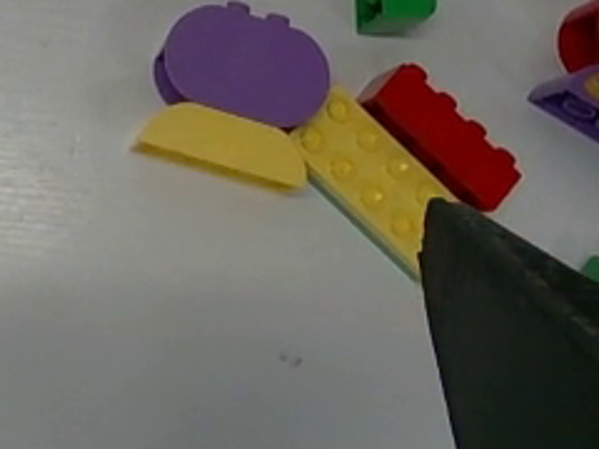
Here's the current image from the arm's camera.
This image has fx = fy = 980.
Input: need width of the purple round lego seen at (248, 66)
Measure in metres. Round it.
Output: 0.04 m
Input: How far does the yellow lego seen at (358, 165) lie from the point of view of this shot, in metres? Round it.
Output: 0.38 m
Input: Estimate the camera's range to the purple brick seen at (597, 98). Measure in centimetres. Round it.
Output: 39 cm
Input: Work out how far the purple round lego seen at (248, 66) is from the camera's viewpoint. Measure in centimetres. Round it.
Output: 36 cm
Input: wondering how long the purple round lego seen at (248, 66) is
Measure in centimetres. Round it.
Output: 6 cm
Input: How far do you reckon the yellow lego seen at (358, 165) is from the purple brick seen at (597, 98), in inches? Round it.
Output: 4 in
